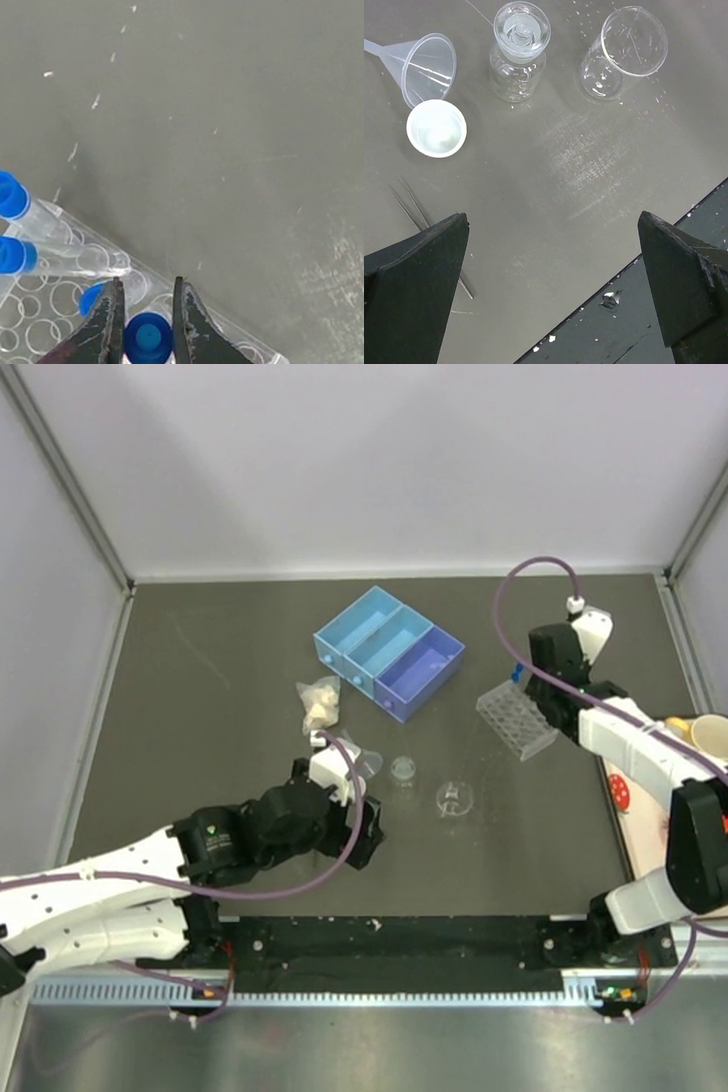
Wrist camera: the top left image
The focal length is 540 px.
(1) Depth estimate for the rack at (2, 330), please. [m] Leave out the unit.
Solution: 0.256
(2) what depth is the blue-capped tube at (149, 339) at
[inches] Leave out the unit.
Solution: 3.9
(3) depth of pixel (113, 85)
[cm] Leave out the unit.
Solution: 26.9
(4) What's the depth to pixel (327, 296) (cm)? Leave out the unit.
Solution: 24.8
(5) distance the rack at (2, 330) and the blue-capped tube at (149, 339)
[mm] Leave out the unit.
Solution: 181
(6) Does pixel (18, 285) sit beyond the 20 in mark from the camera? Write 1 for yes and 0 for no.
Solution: 0
